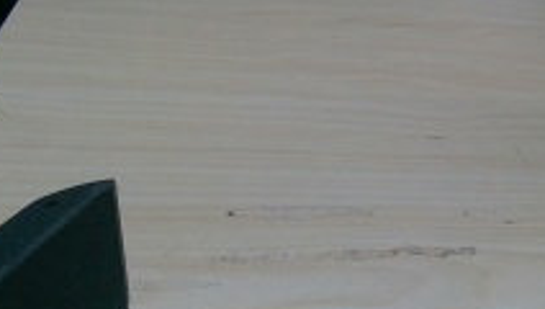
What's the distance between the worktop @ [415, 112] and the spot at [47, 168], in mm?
189
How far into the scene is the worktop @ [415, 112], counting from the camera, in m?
0.31
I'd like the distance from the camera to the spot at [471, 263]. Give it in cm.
22
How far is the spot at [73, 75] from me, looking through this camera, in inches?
12
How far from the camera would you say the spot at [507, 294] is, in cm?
21
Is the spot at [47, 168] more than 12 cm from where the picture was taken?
yes
